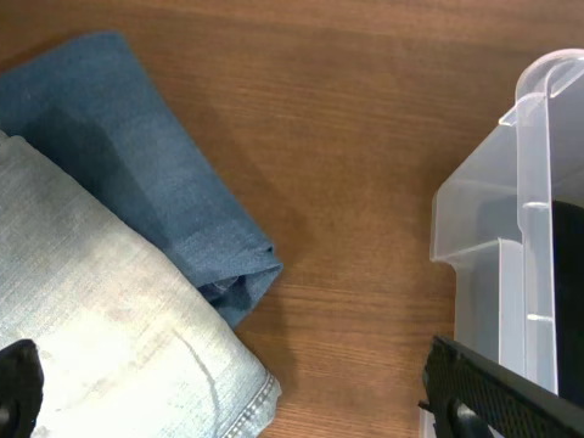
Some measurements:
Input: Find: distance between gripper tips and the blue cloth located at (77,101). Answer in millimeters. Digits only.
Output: 255
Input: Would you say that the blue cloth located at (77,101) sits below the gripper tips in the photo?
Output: no
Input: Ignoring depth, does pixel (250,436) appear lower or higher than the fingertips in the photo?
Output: lower
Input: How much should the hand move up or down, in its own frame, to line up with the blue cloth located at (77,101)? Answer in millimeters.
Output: 23 up
